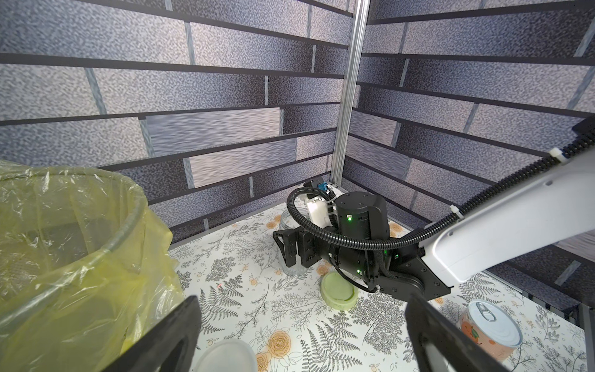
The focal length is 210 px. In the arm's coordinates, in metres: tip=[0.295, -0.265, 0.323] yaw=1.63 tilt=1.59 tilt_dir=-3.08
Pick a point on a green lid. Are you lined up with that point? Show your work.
Green lid: at (337, 291)
Going straight down, the gripper lands: below the image
Gap right in the image ~ 0.096 m
Gap up in the image ~ 0.246 m
Image right, in the arm's axes = (cos(yaw), sin(yaw)) = (cos(1.63), sin(1.63)) = (-0.059, 0.998)
Image up, in the arm's axes = (-sin(yaw), cos(yaw)) = (-0.998, -0.059)
Move = gap right * image right + gap up * image up = 0.096 * (-0.059, 0.998) + 0.246 * (-0.998, -0.059) = (-0.251, 0.081) m
Goal = tip + move = (0.295, -0.265) + (-0.251, 0.081) = (0.044, -0.184) m
Distance to move = sqrt((-0.251)**2 + 0.081**2) = 0.264 m
Lined up (within 0.02 m)? 0.264 >= 0.02, so no
